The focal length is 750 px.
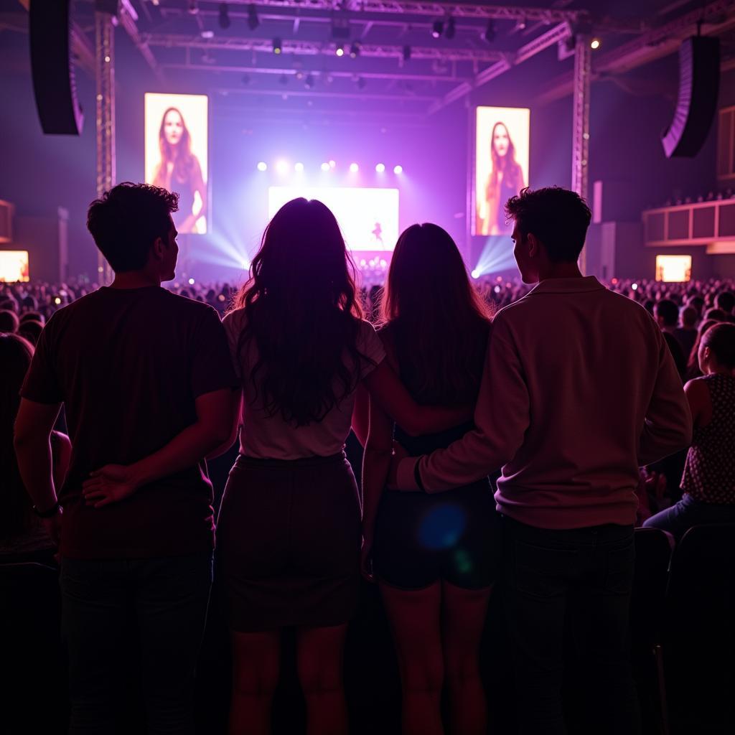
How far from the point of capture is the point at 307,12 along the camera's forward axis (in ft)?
52.7

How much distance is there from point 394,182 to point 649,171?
8659mm

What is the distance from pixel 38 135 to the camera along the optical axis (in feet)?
70.6

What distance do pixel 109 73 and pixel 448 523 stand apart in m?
12.4

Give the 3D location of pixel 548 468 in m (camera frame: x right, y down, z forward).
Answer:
(0.43, 0.24, 1.79)

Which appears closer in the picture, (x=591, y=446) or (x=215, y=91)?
(x=591, y=446)

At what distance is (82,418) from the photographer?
1665 millimetres

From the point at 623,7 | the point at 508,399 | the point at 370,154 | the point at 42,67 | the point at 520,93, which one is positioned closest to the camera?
the point at 508,399

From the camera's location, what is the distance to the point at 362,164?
26625 mm

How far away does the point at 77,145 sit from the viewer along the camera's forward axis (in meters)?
22.4

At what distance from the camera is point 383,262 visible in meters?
25.6

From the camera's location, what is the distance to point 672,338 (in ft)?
11.9

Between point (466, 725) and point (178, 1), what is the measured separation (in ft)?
56.5

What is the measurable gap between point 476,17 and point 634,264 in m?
9.29

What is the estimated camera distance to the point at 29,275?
65.5 ft

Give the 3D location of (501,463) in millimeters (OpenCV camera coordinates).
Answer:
(313, 224, 1764)

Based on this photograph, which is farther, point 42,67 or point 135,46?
point 135,46

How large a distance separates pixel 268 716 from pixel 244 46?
16863 millimetres

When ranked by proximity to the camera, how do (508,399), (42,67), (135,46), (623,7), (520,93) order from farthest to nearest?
1. (520,93)
2. (135,46)
3. (623,7)
4. (42,67)
5. (508,399)

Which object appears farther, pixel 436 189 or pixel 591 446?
pixel 436 189

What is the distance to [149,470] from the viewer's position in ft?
5.34

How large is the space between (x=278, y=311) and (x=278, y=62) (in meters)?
20.4

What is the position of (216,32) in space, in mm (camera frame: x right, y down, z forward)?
(-3597, -7972, 17969)
